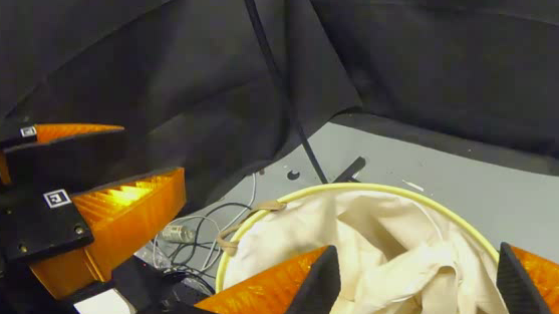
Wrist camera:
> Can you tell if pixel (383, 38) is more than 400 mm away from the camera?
Yep
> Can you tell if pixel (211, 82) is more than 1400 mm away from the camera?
Nope
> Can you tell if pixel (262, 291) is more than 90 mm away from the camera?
Yep
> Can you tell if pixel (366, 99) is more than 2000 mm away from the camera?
Nope
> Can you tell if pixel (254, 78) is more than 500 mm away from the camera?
Yep
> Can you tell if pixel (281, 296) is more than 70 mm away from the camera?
Yep
